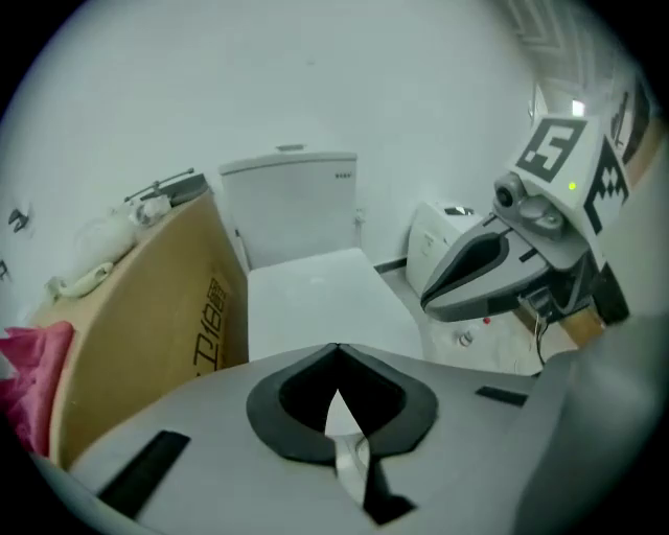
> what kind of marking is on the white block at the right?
black and white square marker patterns
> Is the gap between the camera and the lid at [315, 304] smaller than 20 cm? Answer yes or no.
no
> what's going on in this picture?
a fisheye view of a small white bathroom with a closed toilet in the middle, a big cardboard piece on the left and gripper parts in the foreground and on the right.
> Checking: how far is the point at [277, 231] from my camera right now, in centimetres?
41.4 cm
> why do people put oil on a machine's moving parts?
oil cuts down friction so the parts move smoothly and wear out more slowly.
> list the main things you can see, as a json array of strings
["toilet", "cardboard", "pink cloth", "white bin-like box", "gripper with black and white markers", "white wall"]
